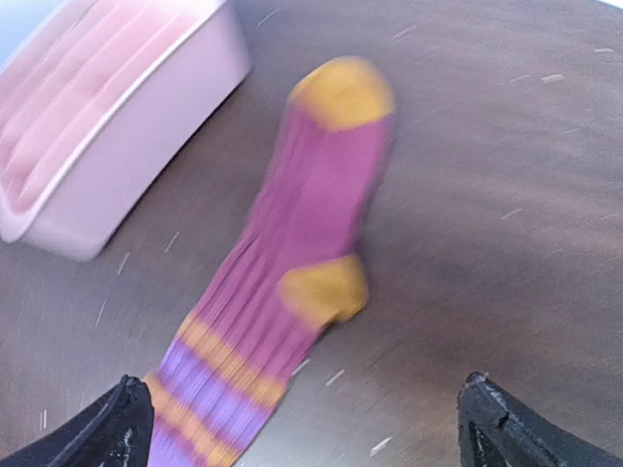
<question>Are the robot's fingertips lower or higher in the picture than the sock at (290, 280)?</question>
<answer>Lower</answer>
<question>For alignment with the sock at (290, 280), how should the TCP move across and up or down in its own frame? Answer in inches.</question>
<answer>0.2in left, 1.6in down</answer>
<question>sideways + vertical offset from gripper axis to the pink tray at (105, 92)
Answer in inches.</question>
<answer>6.3in left, 2.7in up</answer>
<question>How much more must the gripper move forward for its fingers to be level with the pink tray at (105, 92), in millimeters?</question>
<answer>212mm</answer>
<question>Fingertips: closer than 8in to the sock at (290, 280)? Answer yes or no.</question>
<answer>Yes</answer>
